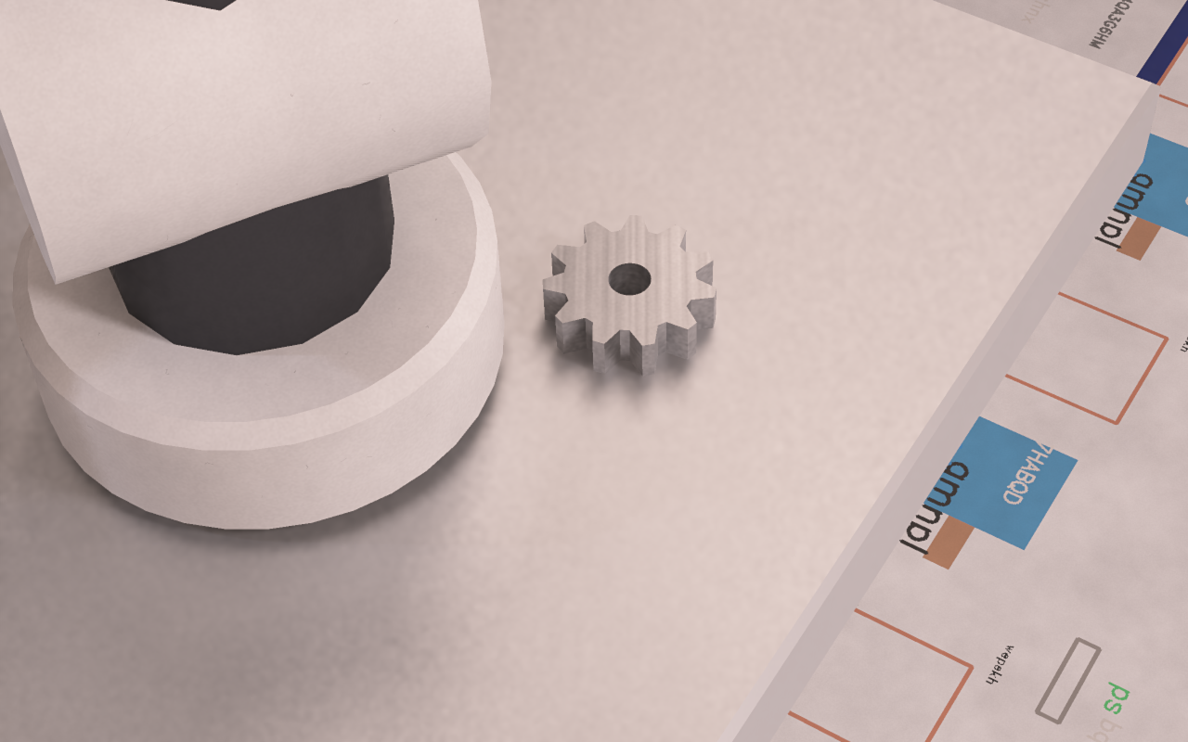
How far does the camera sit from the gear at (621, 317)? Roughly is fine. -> Roughly 477 mm from the viewpoint.
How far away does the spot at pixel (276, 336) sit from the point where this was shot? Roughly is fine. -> 439 mm from the camera.
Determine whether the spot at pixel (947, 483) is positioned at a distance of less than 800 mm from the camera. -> no
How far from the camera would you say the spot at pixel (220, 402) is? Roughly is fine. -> Its depth is about 434 mm.
